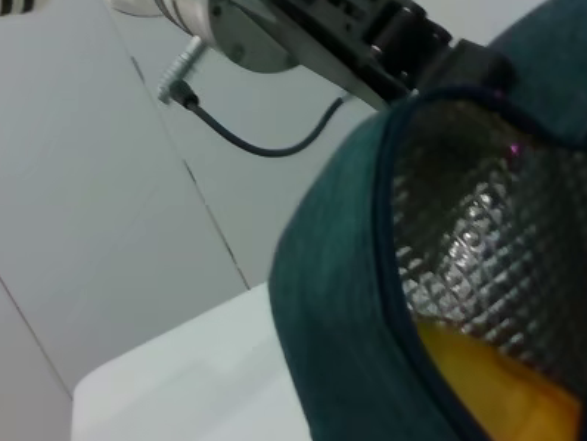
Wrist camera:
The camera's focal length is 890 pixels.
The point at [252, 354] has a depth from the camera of 62.7 centimetres.
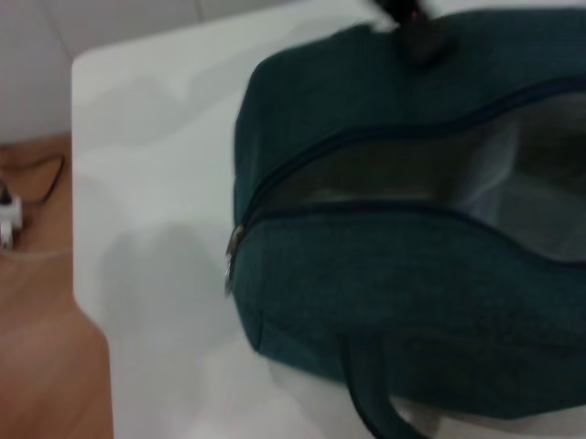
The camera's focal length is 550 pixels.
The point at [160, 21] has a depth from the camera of 135.8 centimetres.
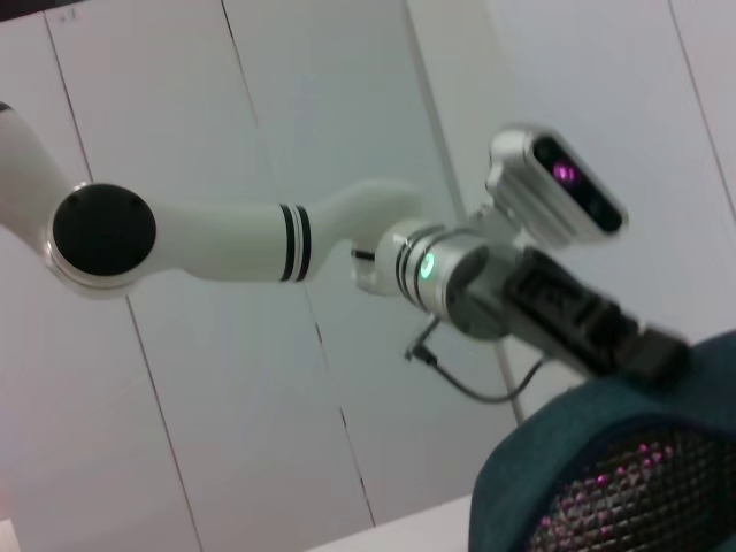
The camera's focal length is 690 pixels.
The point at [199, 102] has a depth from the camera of 143.8 centimetres.
